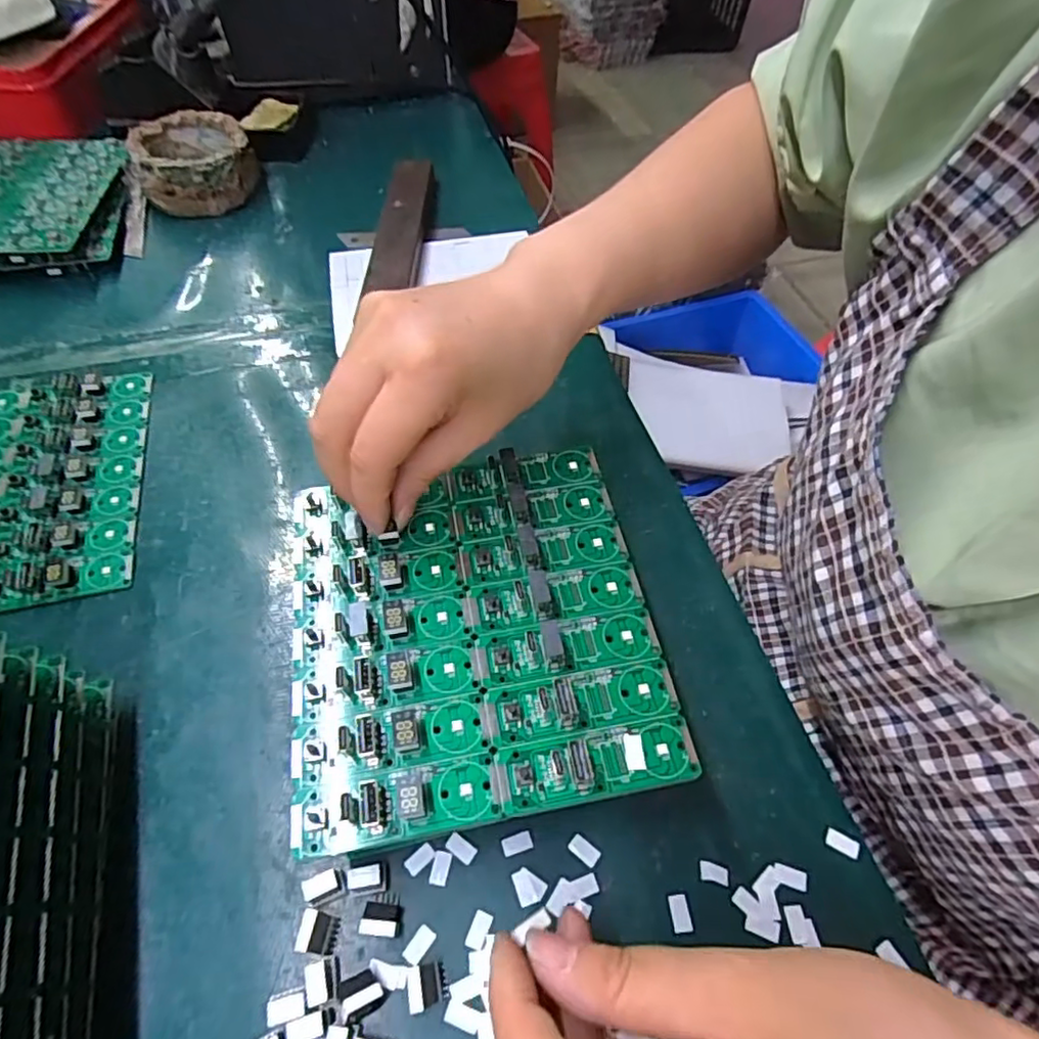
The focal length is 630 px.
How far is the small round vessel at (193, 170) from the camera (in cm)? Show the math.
Opposite edges: (130, 165), (260, 166)
Physical span ≈ 10.0 cm
Span in pixels = √((260 − 130)² + (166 − 165)²) = 130 px
Depth = focal length × physical span ÷ span in pixels = 630 × 10.0 ÷ 130 = 48.5 cm
